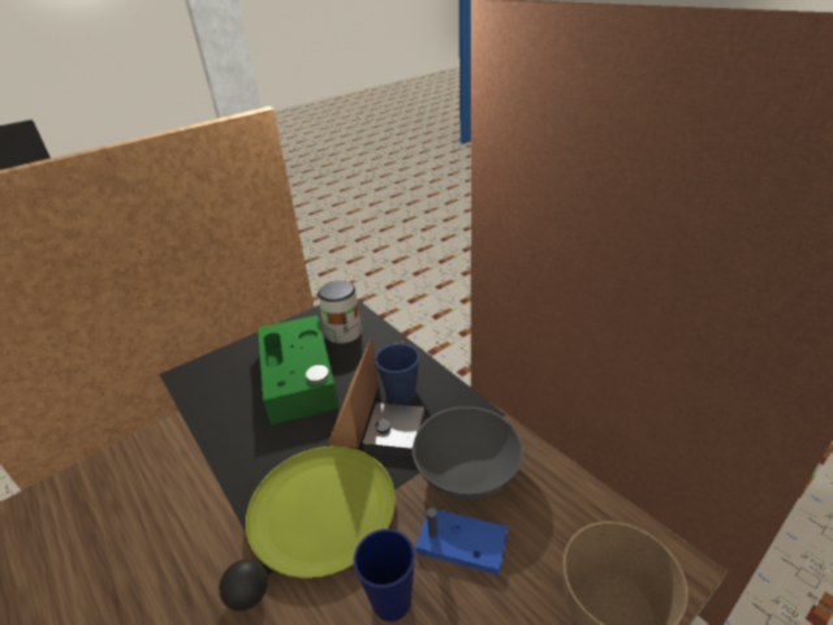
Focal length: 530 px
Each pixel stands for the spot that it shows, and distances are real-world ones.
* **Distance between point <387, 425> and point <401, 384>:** 7.5 cm
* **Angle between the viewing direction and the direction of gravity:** 55 deg
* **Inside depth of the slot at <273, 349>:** 3.5 cm
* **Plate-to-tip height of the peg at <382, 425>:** 0.7 cm
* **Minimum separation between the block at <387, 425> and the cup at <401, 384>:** 1.9 cm
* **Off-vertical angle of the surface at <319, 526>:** 90 deg
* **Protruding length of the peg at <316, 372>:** 0.9 cm
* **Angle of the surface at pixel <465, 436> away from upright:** 49 deg
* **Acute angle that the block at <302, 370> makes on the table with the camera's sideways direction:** 74 deg
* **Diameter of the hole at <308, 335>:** 3.6 cm
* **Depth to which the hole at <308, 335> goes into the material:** 0.7 cm
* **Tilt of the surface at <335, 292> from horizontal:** 1 deg
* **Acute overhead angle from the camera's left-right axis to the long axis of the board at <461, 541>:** 17 deg
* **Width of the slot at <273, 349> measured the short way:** 3.1 cm
